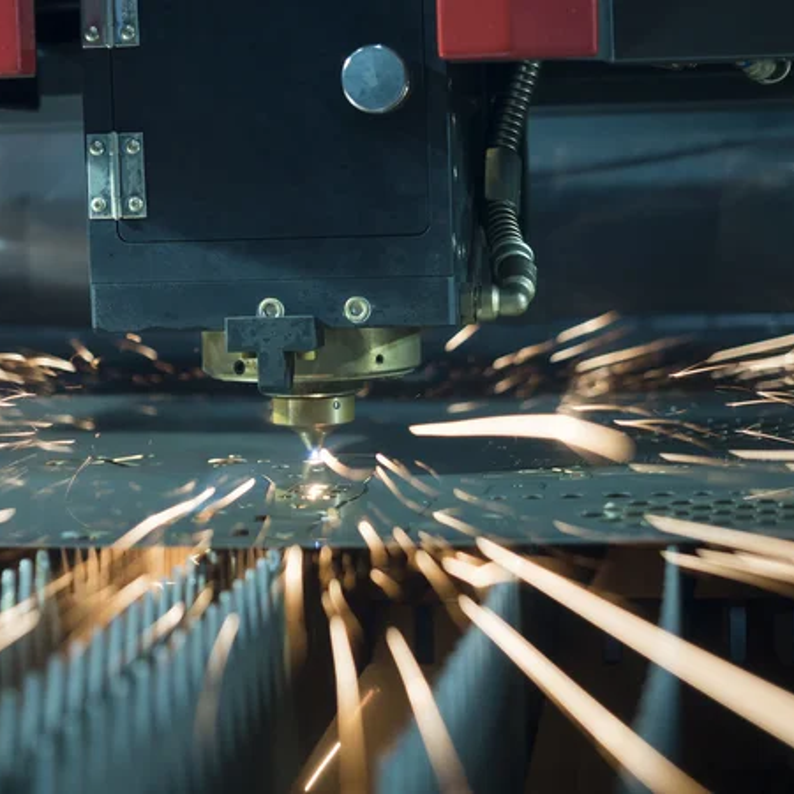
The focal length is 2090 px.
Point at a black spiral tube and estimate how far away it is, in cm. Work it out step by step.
Location: (509, 194)
Edges: (509, 314), (519, 64)
Size in pixels = √((519 − 509)² + (314 − 64)²) = 250 px
Physical size ≈ 15.2 cm
Depth = focal length × physical size / size in pixels = 2090 × 15.2 / 250 = 127.1 cm
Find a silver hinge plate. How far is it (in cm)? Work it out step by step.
Location: (117, 177)
Edges: (113, 133), (119, 219)
Size in pixels = √((119 − 113)² + (219 − 133)²) = 86 px
Physical size ≈ 4.8 cm
Depth = focal length × physical size / size in pixels = 2090 × 4.8 / 86 = 116.7 cm
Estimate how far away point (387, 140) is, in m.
1.138
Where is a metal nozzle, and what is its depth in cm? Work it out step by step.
Location: (322, 374)
Edges: (205, 371), (419, 362)
Size in pixels = √((419 − 205)² + (371 − 362)²) = 214 px
Physical size ≈ 12.5 cm
Depth = focal length × physical size / size in pixels = 2090 × 12.5 / 214 = 122.1 cm
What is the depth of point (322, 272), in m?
1.150
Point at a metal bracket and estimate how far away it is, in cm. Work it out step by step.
Location: (274, 346)
Edges: (226, 341), (320, 346)
Size in pixels = √((320 − 226)² + (346 − 341)²) = 94 px
Physical size ≈ 5.2 cm
Depth = focal length × physical size / size in pixels = 2090 × 5.2 / 94 = 115.6 cm
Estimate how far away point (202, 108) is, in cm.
114.9
